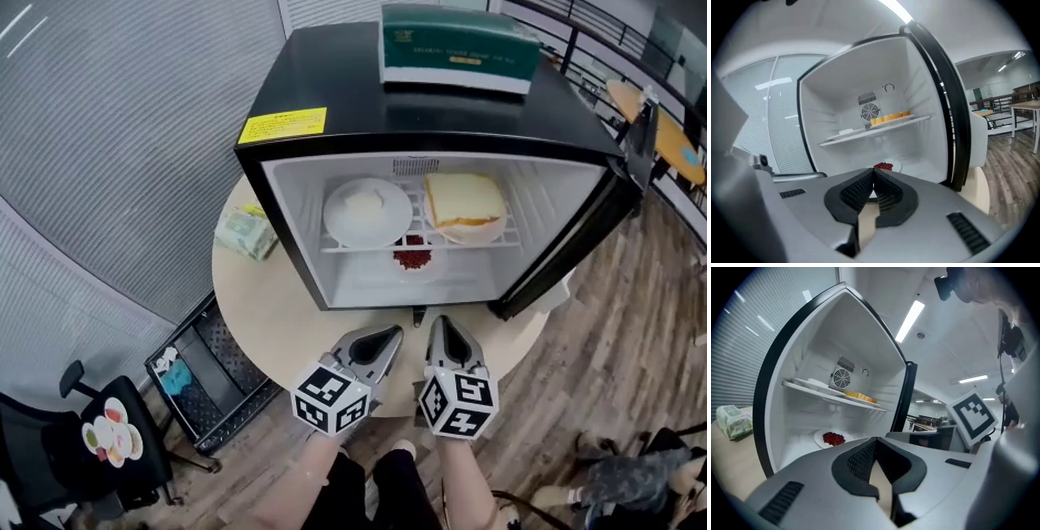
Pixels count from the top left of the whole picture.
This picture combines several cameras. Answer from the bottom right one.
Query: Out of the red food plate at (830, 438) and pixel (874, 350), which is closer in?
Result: red food plate at (830, 438)
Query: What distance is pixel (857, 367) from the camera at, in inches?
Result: 15.3
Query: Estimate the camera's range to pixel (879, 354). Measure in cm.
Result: 31.2
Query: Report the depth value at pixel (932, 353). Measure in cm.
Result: 239.1
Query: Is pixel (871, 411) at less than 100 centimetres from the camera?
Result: Yes
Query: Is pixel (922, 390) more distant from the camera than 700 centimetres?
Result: No
